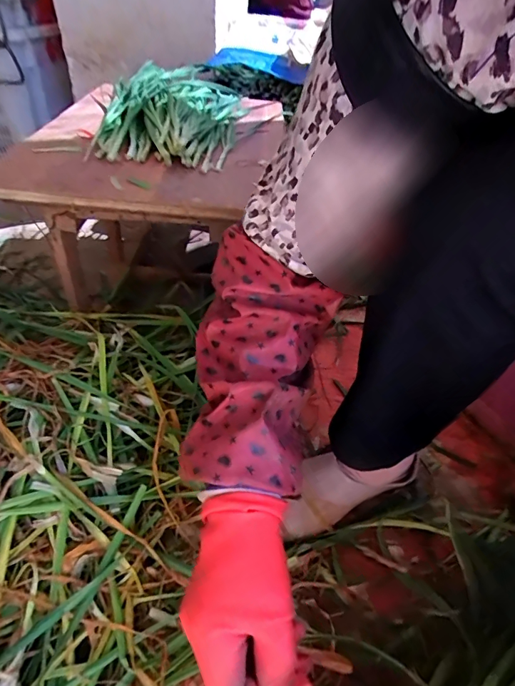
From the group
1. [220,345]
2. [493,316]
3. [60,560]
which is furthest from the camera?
[60,560]

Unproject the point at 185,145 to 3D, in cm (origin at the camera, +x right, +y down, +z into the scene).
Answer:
(-9.7, -26.6, 55.6)

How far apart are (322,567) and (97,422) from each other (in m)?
0.300

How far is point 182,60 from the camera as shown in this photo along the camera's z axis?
1010 millimetres

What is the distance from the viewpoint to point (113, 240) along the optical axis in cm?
93.3

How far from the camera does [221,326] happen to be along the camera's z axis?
1.146ft

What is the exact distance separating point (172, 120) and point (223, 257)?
13.76 inches

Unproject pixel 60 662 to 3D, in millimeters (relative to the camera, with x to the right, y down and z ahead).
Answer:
(-176, 285, 370)

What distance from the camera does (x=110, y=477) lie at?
17.50 inches

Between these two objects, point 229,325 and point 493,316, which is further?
point 229,325

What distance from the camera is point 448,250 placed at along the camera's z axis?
0.789 feet

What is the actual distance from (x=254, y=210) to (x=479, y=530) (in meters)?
0.465

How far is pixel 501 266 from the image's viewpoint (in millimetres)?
224

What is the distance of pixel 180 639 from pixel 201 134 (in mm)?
626

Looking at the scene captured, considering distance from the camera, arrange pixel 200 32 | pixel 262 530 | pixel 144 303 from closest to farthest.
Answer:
pixel 262 530 < pixel 144 303 < pixel 200 32

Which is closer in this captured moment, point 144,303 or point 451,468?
point 451,468

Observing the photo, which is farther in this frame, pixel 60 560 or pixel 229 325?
pixel 60 560

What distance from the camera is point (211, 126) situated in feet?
2.120

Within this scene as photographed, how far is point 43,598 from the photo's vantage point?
1.260 feet

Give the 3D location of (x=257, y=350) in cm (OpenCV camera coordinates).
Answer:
(0.0, 0.6, 33.1)

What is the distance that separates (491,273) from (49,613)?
449 millimetres

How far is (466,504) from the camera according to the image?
53.5 centimetres

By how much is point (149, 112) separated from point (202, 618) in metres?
0.624
